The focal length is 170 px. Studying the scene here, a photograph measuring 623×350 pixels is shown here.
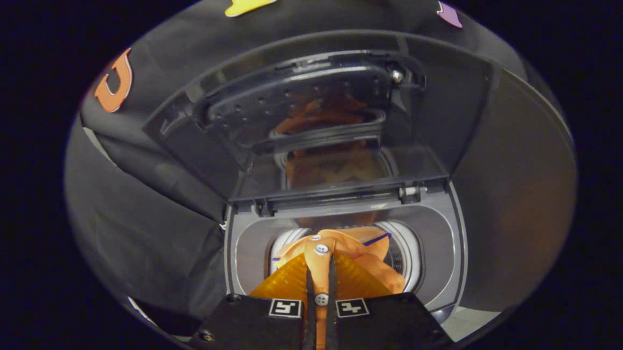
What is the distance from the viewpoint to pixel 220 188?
235mm

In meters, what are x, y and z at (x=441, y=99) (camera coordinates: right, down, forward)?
(0.115, -0.082, 0.107)

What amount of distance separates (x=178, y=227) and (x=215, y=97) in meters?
0.957

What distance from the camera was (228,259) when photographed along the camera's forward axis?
226 millimetres

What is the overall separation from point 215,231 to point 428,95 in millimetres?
1255

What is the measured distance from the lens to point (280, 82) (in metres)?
0.110

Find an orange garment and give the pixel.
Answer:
(372, 265)

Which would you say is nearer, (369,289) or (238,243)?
(369,289)

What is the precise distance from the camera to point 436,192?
0.195m

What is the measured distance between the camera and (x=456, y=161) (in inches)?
6.29

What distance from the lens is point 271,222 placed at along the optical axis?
25.2 cm

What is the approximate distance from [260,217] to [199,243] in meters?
0.979

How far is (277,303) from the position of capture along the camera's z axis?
0.057m

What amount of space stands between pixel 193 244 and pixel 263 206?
0.963m

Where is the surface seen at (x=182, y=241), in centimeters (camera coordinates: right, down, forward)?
(-76.2, 42.4, 71.9)

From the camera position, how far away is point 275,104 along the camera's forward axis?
12.6cm

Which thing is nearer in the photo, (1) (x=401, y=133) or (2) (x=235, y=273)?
(1) (x=401, y=133)

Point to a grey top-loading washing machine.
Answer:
(447,257)

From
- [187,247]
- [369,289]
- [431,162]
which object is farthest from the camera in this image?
[187,247]
